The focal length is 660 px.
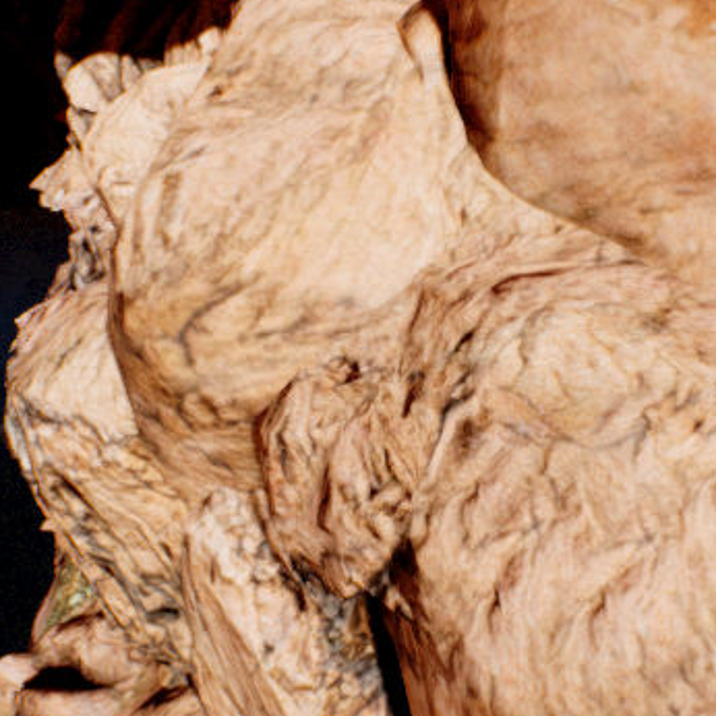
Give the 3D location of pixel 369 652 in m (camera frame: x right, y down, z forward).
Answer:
(0.16, 3.20, 7.22)

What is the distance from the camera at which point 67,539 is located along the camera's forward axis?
33.6ft

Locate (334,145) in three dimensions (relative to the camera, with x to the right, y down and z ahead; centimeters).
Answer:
(-18, -202, 646)

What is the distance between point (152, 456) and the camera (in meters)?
8.06

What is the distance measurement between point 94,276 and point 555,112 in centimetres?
1098

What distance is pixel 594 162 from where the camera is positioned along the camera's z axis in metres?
5.32

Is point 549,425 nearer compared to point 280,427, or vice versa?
point 549,425

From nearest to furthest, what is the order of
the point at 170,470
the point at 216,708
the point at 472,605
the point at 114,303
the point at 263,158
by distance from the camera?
1. the point at 472,605
2. the point at 263,158
3. the point at 114,303
4. the point at 170,470
5. the point at 216,708

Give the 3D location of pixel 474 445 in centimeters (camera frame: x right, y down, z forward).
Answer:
(81, 59, 440)

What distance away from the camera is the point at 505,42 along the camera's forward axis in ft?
18.0

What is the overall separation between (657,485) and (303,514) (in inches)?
116

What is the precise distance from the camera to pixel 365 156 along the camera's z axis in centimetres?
641

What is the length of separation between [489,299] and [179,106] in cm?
647

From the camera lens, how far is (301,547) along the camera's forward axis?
5.92m

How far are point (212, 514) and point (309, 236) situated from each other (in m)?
3.51

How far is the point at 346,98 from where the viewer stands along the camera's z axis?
672cm

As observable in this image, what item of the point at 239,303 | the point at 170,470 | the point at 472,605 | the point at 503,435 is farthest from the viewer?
the point at 170,470

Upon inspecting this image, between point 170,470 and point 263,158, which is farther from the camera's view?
point 170,470

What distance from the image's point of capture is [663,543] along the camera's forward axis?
3578 millimetres

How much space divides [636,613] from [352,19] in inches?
261

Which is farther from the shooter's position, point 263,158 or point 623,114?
point 263,158

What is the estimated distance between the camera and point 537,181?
572cm

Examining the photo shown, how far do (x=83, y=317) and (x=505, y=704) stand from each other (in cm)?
713
